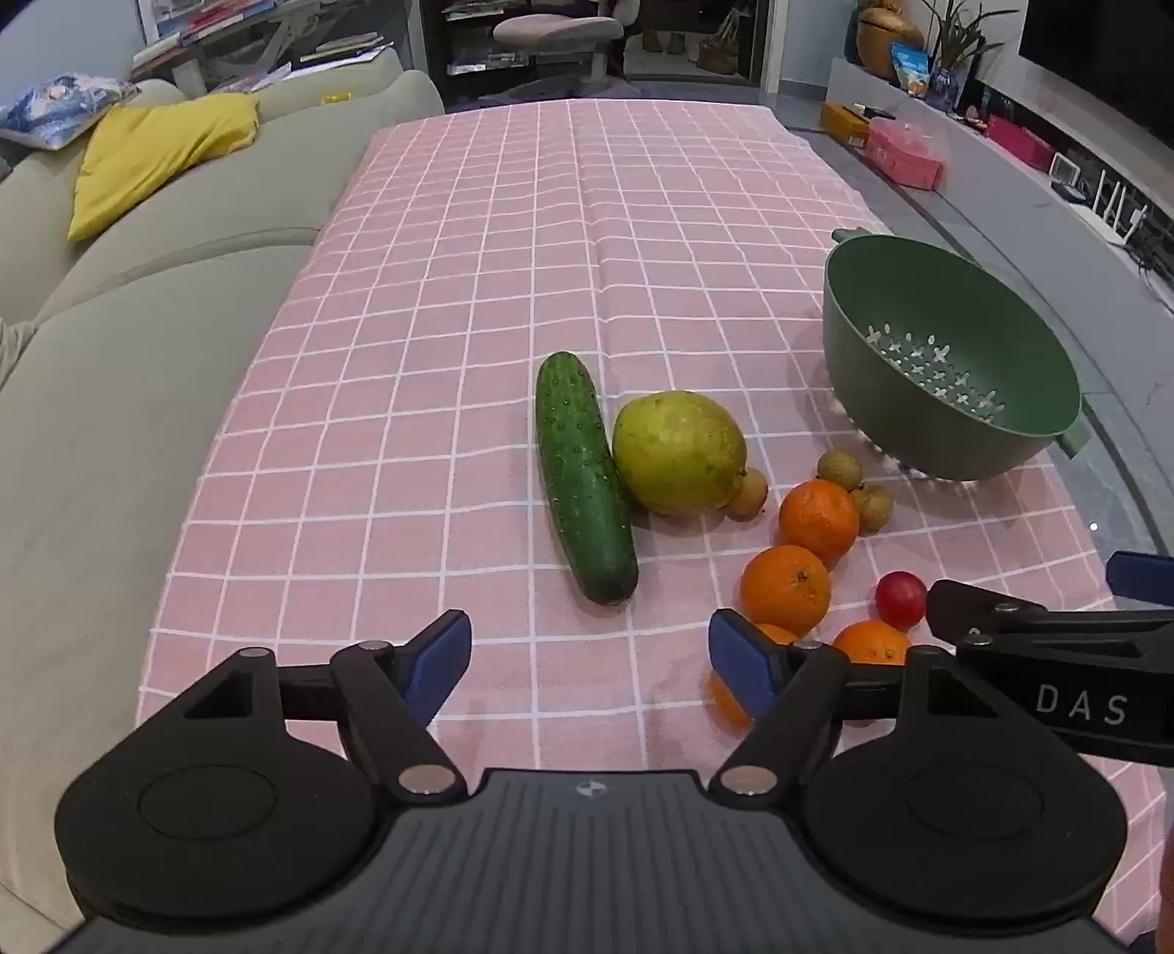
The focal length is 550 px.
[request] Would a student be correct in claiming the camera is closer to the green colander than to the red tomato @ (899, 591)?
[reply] no
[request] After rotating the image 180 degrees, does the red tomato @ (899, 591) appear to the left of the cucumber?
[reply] yes
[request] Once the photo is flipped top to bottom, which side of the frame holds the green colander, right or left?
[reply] right
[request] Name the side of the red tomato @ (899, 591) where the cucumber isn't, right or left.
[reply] right
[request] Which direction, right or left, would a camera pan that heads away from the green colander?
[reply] left
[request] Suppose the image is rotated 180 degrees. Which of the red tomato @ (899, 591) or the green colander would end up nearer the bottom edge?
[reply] the green colander
